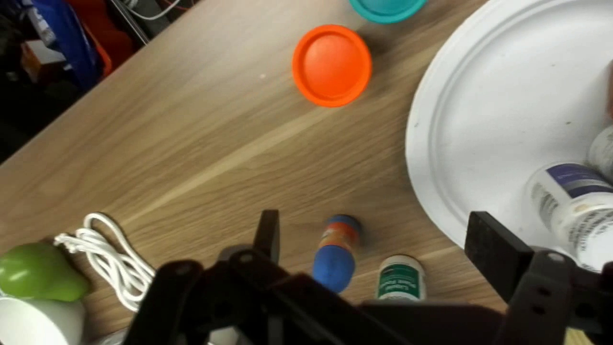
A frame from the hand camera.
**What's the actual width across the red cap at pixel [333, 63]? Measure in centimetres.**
It measures about 5.1 centimetres.

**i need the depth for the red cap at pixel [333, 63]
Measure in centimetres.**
Somewhere near 22.7 centimetres.

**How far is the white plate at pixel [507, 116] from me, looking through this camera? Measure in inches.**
Its depth is about 10.2 inches.

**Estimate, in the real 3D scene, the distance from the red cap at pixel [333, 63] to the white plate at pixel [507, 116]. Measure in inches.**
My estimate is 5.4 inches.

